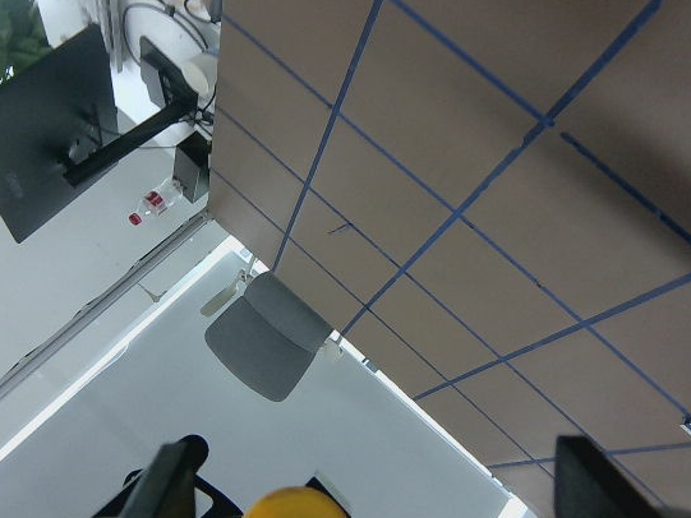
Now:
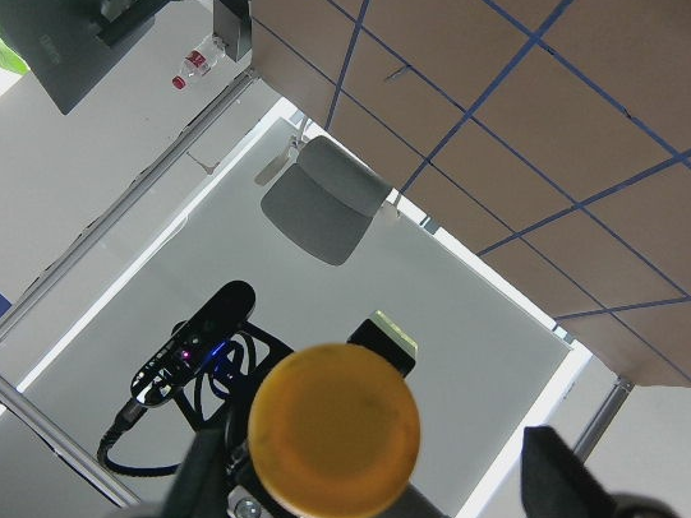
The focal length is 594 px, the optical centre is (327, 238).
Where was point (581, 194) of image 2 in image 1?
[504, 349]
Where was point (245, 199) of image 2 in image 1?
[189, 329]
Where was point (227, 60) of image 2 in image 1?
[184, 201]
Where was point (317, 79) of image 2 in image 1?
[267, 226]
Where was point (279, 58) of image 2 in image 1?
[233, 204]
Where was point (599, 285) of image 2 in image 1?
[526, 435]
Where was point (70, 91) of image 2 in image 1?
[28, 222]
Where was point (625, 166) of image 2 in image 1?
[539, 327]
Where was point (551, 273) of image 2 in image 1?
[481, 422]
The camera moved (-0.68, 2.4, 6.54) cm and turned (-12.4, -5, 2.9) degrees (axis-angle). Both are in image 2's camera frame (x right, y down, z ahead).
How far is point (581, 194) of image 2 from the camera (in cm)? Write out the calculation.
Match in image 1: (504, 349)
Lens distortion: small
Without the rotation = (504, 349) rotated by (12.4, 5, -2.9) degrees = (561, 210)
Disparity in x = 561 - 581 = -20 px
Pixels from centre = 561 - 327 = 234 px
Depth = (focal length * move right - pixels from centre * move ahead) / disparity = (594 * (-0.68) - 234 * 6.54) / (-20) = (-403.92 - 1530.36) / (-20) = -1934.28 / (-20) = 96.7 cm
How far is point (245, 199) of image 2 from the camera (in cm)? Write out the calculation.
Match in image 1: (189, 329)
Lens distortion: small
Without the rotation = (189, 329) rotated by (12.4, 5, -2.9) degrees = (245, 205)
Disparity in y = 205 - 199 = 6 px, too small to triangulate
Depth by eye ≈ 256.3 cm
